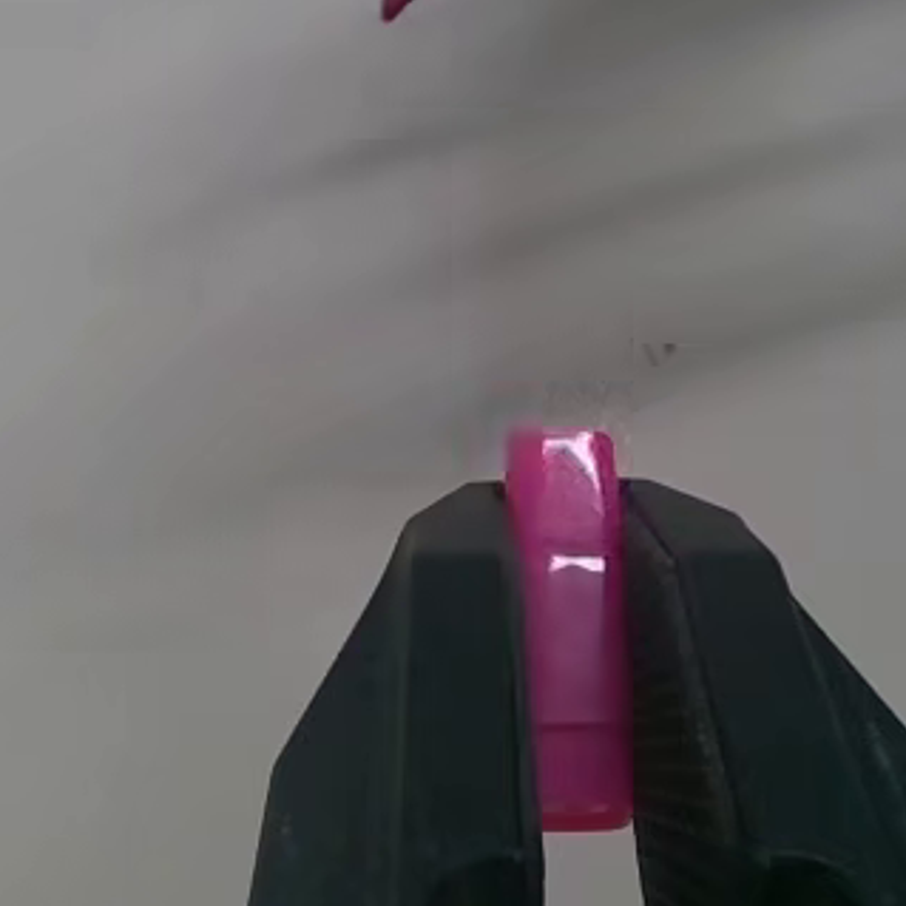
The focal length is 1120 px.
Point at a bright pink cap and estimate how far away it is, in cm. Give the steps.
Location: (566, 600)
Edge pixels: (556, 432), (598, 830)
Apparent size = √((598 - 556)² + (830 - 432)²) = 400 px
Physical size ≈ 3.1 cm
Depth = focal length × physical size / apparent size = 1120 × 3.1 / 400 = 8.7 cm
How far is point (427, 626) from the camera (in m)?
0.072
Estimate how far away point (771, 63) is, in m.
0.250
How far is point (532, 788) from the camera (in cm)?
6.2
